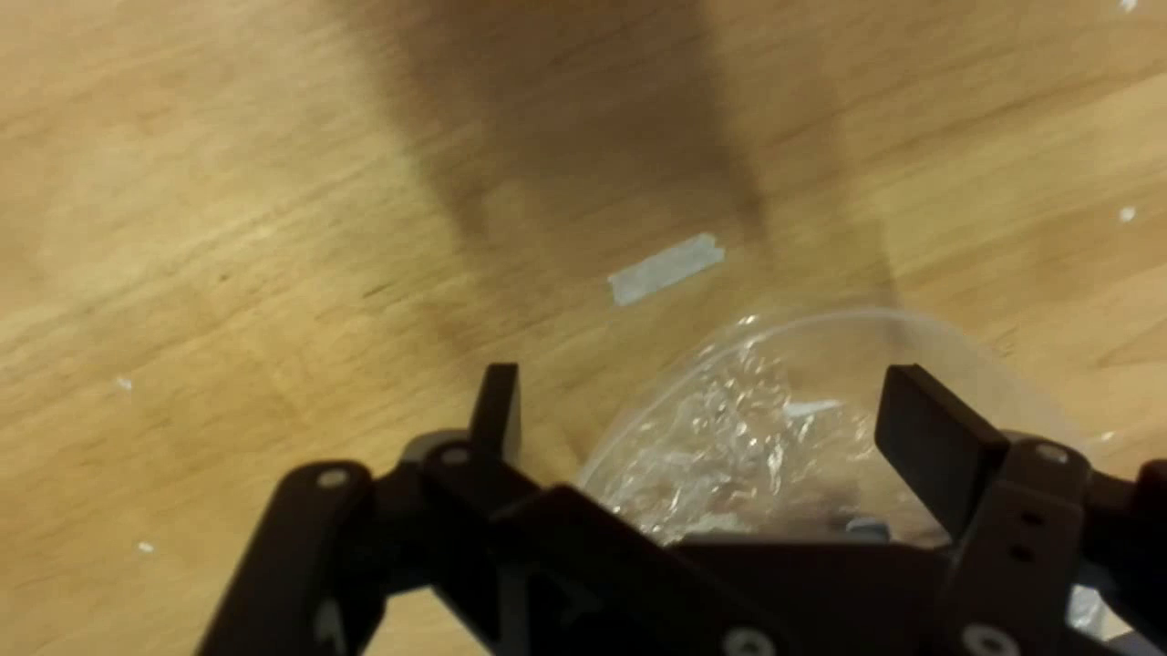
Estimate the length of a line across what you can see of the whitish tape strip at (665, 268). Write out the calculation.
Actual size ~ 4.0 cm
Opposite edges: (611, 294), (717, 244)
Size in pixels = sqrt((717 - 611)**2 + (294 - 244)**2) = 117 px
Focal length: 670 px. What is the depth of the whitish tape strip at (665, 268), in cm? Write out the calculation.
Depth = focal length * actual size / size in pixels = 670 * 4.0 / 117 = 22.9 cm
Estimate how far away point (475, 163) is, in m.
0.211
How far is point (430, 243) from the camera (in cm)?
22.0
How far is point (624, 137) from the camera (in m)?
0.212
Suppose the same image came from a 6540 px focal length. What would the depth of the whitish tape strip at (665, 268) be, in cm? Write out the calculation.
Depth = focal length * actual size / size in pixels = 6540 * 4.0 / 117 = 223.6 cm
